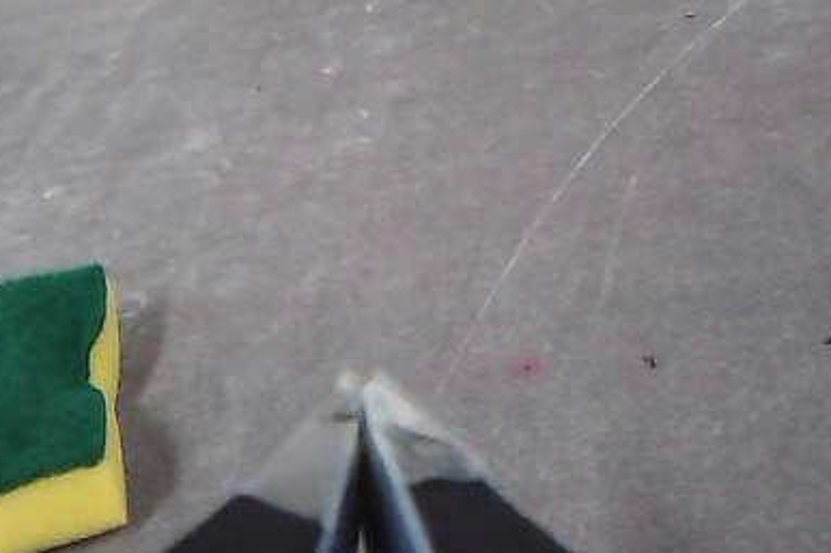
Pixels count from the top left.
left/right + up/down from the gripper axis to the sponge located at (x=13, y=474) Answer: 3.8 in to the left, 3.5 in down.
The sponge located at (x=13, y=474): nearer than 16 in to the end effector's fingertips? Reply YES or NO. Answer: YES.
